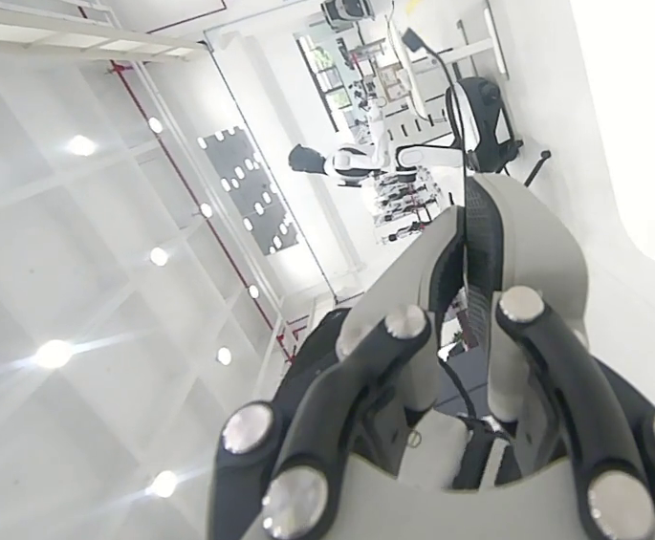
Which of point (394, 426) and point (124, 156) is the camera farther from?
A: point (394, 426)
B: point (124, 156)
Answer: B
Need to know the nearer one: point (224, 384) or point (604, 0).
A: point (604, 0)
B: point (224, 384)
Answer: A
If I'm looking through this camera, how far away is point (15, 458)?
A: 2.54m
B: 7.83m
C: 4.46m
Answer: C
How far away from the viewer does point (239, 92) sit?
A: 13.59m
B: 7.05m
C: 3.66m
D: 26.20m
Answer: B
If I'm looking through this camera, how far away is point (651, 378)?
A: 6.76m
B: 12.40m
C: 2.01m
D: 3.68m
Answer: C
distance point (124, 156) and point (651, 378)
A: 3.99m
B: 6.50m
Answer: B
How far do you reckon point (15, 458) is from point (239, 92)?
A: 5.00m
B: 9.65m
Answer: A
